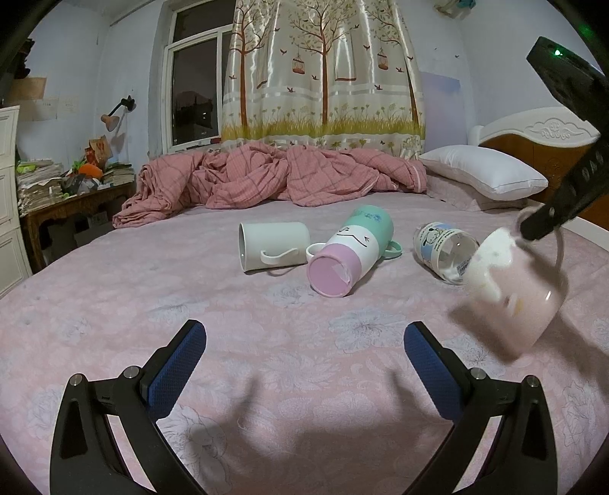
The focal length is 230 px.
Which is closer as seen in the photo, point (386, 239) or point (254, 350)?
point (254, 350)

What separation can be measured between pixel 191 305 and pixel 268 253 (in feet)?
0.457

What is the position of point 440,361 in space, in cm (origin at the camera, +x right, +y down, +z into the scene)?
(5.1, 4.0, 7.0)

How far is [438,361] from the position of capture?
0.236ft

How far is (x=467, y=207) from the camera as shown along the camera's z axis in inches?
30.34

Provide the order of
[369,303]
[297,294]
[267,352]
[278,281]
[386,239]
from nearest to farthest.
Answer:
[267,352]
[369,303]
[297,294]
[278,281]
[386,239]

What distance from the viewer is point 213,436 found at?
113 millimetres

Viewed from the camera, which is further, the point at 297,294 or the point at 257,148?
the point at 257,148

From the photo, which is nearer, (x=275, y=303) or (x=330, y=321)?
(x=330, y=321)

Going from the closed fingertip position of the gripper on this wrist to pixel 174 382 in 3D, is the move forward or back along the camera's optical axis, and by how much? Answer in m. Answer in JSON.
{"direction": "back", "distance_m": 0.060}

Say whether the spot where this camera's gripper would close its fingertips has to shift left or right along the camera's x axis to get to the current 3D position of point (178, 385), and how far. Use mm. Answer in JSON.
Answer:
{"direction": "left", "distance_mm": 50}

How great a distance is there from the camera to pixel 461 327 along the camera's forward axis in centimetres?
19.9

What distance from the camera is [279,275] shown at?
14.08 inches

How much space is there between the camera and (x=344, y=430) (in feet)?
0.394

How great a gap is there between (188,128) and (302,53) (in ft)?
3.069

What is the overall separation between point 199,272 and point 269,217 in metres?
0.380

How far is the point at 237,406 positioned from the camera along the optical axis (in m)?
0.141

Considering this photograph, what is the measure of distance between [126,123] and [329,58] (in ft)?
4.786

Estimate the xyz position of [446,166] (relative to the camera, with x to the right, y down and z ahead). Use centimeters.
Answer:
(67.0, -41.6, 89.4)

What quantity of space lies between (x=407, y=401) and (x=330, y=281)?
0.587 feet

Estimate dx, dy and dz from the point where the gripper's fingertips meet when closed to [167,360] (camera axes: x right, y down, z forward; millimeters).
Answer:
(-52, 5, -59)

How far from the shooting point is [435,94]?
40.71 inches

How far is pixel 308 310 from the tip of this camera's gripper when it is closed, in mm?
139

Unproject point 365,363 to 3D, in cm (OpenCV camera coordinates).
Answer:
(5.3, 9.3, 18.0)

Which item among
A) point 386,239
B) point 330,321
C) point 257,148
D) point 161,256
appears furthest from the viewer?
point 257,148

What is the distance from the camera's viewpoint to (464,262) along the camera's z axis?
10.96 inches

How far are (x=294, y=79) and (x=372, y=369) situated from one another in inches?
55.23
